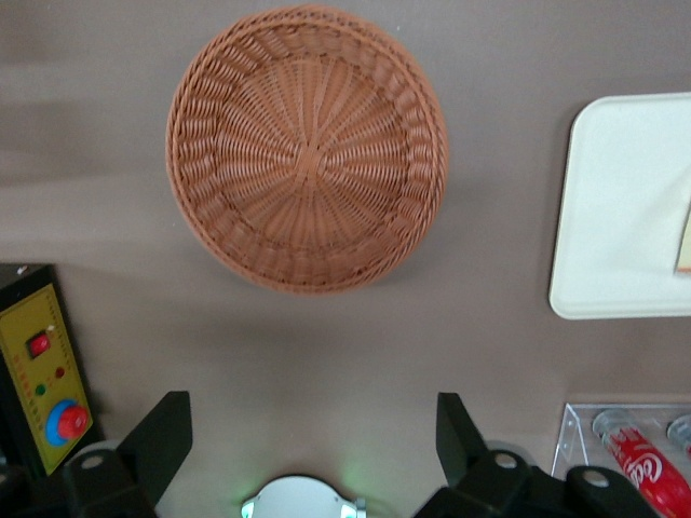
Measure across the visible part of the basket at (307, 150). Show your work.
Real span ≈ 28.9 cm
Edges: (172, 185), (441, 115)
Span in the image = √((441 − 172)² + (185 − 115)²) = 278 px
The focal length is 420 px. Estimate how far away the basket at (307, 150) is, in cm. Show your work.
Distance = focal length × real span ÷ span in the image = 420 × 28.9 ÷ 278 = 43.7 cm
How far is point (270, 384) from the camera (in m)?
0.60
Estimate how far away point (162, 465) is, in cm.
12.6
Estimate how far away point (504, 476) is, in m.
0.10
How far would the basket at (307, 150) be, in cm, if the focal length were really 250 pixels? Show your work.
Distance = focal length × real span ÷ span in the image = 250 × 28.9 ÷ 278 = 26.0 cm
